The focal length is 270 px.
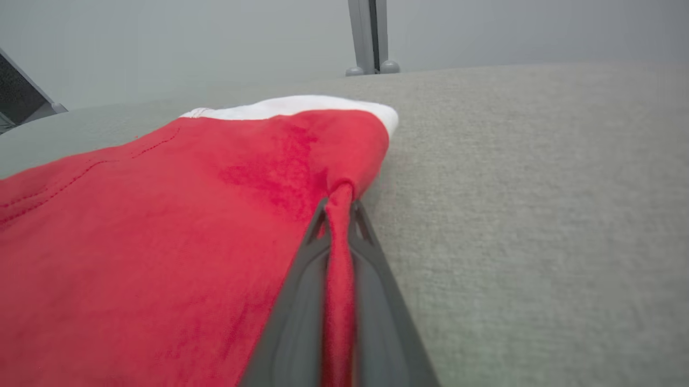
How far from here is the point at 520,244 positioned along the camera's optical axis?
112 millimetres

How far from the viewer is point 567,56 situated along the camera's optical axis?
453mm

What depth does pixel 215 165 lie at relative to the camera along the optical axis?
0.526ft

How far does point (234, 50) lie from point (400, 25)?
13.41 inches

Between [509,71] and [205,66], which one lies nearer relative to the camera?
[509,71]

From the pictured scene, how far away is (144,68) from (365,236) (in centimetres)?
78.7

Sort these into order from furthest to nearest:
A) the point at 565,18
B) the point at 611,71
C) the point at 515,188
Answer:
1. the point at 565,18
2. the point at 611,71
3. the point at 515,188

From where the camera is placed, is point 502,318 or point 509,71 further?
point 509,71

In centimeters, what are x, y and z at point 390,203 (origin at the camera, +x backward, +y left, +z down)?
(-13.7, -2.6, 0.8)

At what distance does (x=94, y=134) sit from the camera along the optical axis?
0.910ft

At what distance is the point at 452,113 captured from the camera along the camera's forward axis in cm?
18.6

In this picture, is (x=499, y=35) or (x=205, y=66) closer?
(x=499, y=35)

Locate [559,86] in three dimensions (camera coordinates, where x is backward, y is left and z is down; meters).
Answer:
(-0.192, -0.165, -0.077)

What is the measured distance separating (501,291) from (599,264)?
43 mm

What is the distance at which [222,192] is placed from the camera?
0.481ft

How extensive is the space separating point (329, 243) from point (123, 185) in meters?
0.152

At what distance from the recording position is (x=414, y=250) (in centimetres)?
11.8

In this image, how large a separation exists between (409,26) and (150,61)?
58.8 cm

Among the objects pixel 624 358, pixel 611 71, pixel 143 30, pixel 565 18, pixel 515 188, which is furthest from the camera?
pixel 143 30

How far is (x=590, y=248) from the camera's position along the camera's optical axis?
10.6cm

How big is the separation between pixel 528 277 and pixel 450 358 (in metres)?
0.046

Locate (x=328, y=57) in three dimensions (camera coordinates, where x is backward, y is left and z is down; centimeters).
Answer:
(-52.6, 2.6, -26.6)

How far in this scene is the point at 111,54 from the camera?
60.6cm
